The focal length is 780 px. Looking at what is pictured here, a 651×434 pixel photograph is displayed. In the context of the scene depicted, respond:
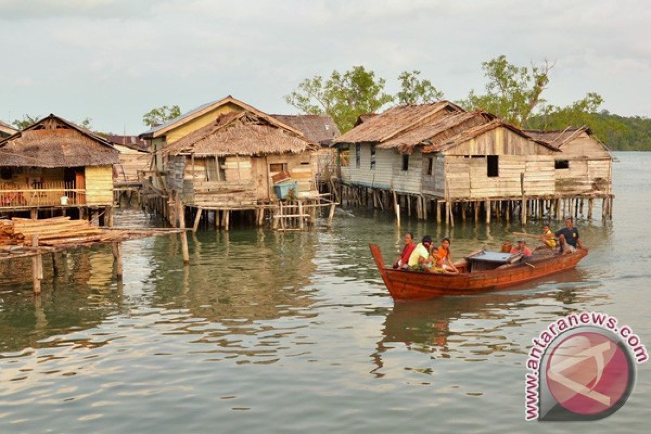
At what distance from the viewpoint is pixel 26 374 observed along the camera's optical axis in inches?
578

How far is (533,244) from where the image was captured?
1219 inches

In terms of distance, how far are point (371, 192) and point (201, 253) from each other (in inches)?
839

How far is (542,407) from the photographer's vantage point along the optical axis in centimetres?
1262

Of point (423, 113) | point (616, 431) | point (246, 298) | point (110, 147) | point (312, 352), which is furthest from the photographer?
point (423, 113)

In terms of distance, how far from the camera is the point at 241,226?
37531 mm

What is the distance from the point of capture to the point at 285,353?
15.7 meters

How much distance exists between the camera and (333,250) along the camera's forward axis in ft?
98.2

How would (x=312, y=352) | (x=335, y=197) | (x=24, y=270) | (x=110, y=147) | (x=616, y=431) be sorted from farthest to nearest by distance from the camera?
1. (x=335, y=197)
2. (x=110, y=147)
3. (x=24, y=270)
4. (x=312, y=352)
5. (x=616, y=431)

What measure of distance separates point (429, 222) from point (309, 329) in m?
21.9

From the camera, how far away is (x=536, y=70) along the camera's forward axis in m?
70.2

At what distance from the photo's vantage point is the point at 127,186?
4772cm

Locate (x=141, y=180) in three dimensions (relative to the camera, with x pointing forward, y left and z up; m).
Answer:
(47.66, 11.31, 2.22)

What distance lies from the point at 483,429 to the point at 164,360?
660 centimetres

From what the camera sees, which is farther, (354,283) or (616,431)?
(354,283)

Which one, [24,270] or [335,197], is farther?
[335,197]

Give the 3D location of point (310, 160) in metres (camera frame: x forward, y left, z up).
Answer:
(37.25, 0.74, 2.72)

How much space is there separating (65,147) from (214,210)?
8427mm

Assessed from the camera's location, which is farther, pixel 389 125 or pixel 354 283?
pixel 389 125

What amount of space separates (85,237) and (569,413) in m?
14.3

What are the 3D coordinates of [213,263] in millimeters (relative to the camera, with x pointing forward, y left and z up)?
(27172, 3922, -1624)

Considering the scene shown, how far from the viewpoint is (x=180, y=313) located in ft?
63.9

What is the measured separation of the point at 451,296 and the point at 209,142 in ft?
57.1
